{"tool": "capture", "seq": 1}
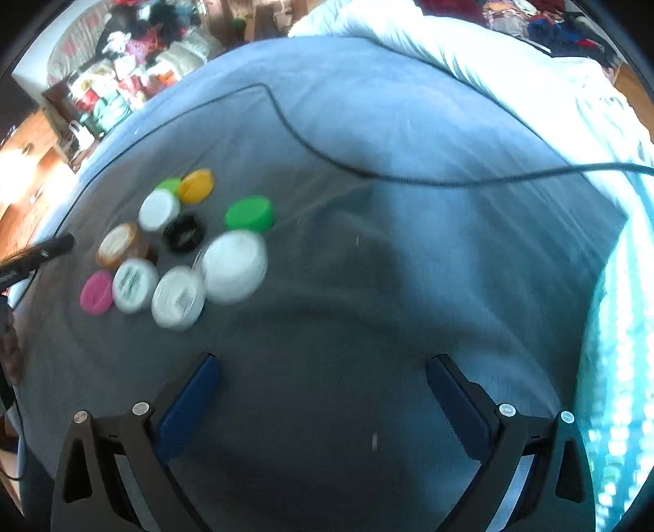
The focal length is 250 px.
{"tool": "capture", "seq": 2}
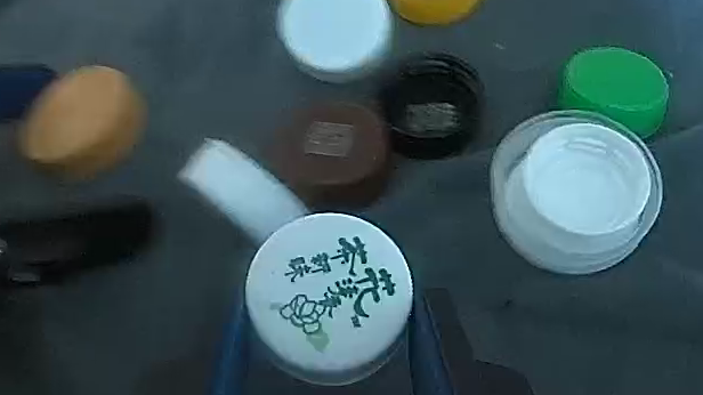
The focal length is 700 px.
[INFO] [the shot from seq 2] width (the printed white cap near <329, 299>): 3 centimeters
